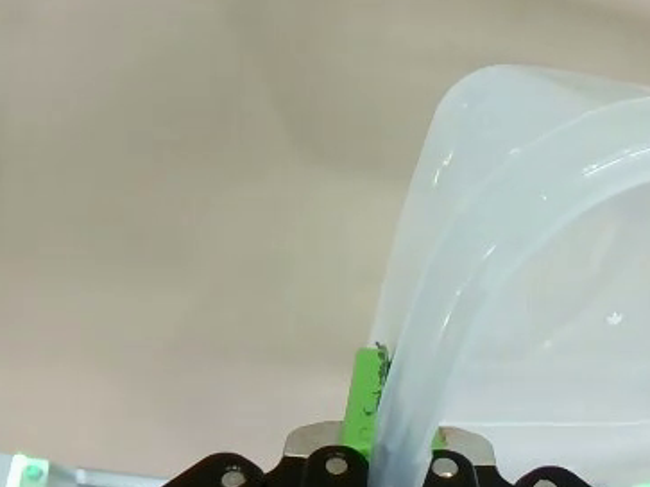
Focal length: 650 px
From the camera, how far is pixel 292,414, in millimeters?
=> 379 millimeters.
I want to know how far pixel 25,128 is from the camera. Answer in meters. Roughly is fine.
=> 0.28 meters.
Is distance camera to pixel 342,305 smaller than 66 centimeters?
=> Yep.
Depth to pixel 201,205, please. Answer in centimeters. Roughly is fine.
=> 31 centimeters.
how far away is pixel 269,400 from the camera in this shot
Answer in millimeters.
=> 372 millimeters.
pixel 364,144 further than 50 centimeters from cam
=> Nope.
